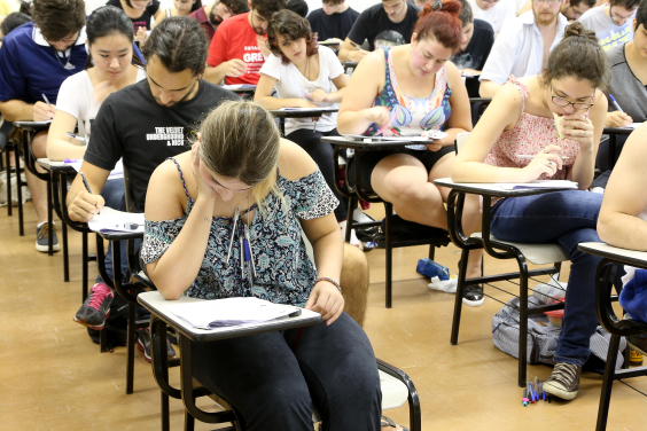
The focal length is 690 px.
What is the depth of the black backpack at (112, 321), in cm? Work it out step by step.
Opposite edges: (114, 292), (114, 347)
Physical size ≈ 21.5 cm
Size in the image = 347 - 292 = 55 px
Distance from the camera = focal length × physical size / size in the image = 690 × 21.5 / 55 = 269.7 cm
